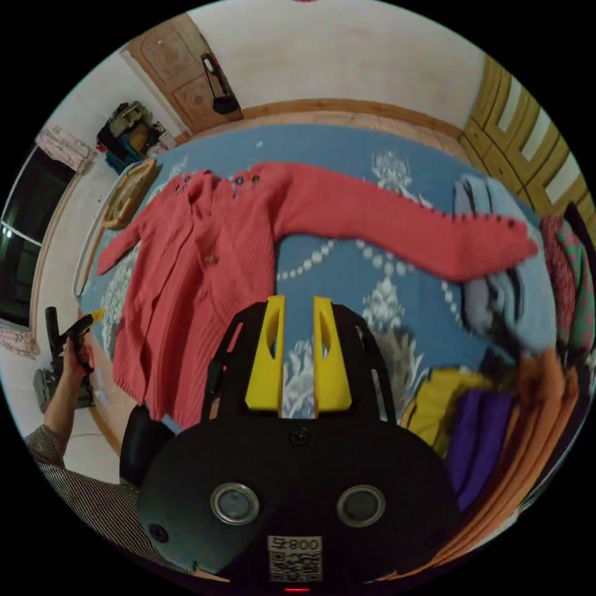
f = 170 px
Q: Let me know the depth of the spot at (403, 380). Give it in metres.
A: Approximately 0.238 m.
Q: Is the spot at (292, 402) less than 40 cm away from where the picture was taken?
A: Yep.
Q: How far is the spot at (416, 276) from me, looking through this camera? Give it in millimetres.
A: Approximately 259 mm.
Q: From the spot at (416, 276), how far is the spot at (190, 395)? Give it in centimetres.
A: Approximately 47.4 cm.
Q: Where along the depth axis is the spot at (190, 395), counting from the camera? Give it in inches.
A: Approximately 10.7 in.
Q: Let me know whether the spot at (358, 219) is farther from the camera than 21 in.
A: Nope.
